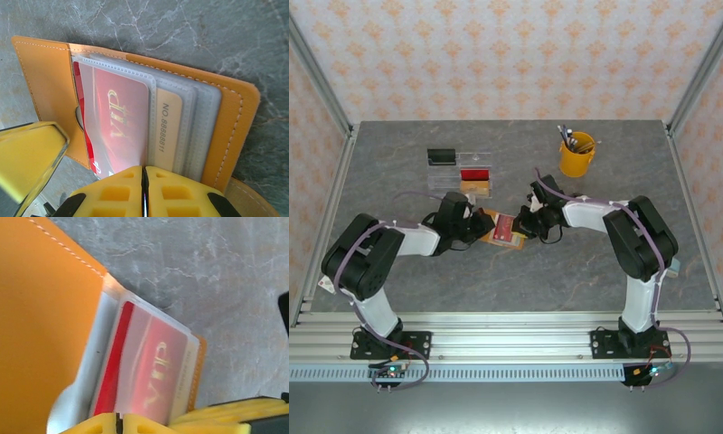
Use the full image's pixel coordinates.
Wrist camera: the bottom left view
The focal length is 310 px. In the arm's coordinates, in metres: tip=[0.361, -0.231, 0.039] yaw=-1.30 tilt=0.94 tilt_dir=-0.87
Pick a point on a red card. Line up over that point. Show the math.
Red card: pixel (143, 371)
Going straight down, the gripper lands at: (75, 413)
Gap right in the image ≈ 0.032 m
Gap up in the image ≈ 0.009 m
Image right, in the arm's axes = (cos(yaw), sin(yaw)) = (cos(-1.30), sin(-1.30)) = (0.267, -0.964)
Image up, in the arm's axes = (-sin(yaw), cos(yaw)) = (0.964, 0.267)
Move = gap right × image right + gap up × image up = 0.032 × (0.267, -0.964) + 0.009 × (0.964, 0.267) = (0.017, -0.028) m
Target = tip + move = (0.361, -0.231) + (0.017, -0.028) = (0.378, -0.259) m
Length of the move = √(0.017² + (-0.028)²) = 0.033 m
Lined up already (within 0.02 m)? 0.033 ≥ 0.02, so no
